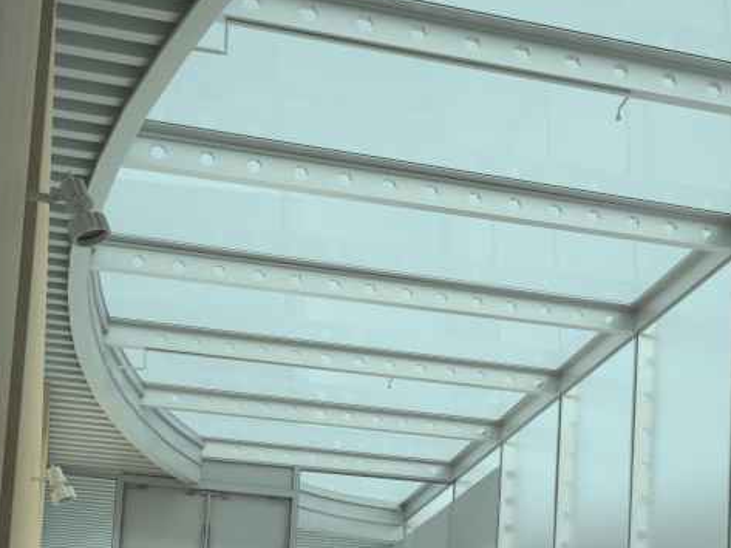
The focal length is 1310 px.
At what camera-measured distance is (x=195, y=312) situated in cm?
1216

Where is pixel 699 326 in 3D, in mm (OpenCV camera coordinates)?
(2572, 353, 10561)

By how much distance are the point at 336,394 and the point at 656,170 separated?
17.6ft

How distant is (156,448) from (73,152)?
6.31 meters

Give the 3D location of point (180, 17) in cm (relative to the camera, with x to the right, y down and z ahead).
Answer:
(-88, -114, 730)

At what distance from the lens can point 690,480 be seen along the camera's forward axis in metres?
10.1

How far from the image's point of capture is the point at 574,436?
12677 millimetres

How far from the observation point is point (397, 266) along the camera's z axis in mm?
11153

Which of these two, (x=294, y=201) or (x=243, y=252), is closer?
(x=294, y=201)

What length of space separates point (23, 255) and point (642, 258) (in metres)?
7.06

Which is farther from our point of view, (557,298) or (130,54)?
(557,298)

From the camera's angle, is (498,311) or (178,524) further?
(178,524)

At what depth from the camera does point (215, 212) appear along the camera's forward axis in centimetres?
1039

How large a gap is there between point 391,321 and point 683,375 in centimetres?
279

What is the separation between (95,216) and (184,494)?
11.6m

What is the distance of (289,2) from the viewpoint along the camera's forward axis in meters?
7.91

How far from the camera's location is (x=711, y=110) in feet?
27.8

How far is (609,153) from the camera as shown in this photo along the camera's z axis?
943cm

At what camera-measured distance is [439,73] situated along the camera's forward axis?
864 centimetres

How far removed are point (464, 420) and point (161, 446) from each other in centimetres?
327

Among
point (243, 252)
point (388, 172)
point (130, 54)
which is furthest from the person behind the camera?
point (243, 252)

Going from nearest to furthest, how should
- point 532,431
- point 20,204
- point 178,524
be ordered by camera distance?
point 20,204 < point 532,431 < point 178,524

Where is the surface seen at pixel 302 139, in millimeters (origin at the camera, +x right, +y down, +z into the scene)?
(-394, -796, 9388)
